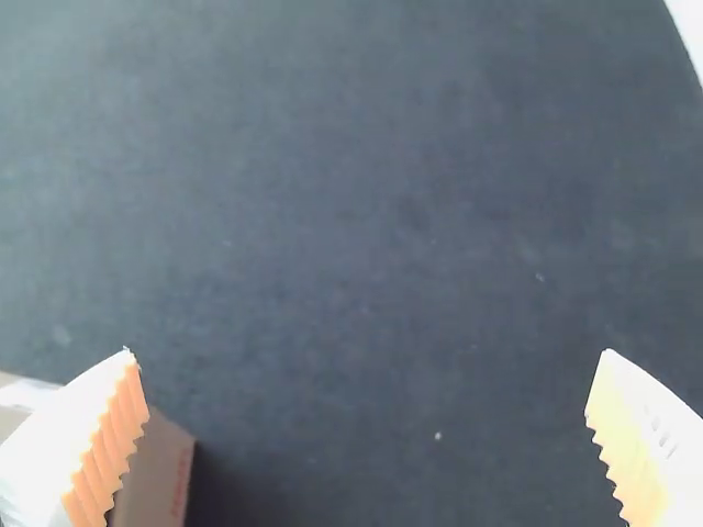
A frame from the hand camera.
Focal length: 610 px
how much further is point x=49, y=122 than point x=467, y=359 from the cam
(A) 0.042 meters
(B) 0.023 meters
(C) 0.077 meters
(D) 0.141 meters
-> (D) 0.141 meters
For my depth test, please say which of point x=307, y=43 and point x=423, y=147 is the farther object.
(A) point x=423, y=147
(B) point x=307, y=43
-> (B) point x=307, y=43
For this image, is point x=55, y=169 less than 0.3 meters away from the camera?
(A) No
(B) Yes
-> (A) No
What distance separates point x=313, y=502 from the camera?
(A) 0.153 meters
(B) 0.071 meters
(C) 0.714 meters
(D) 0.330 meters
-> (D) 0.330 meters
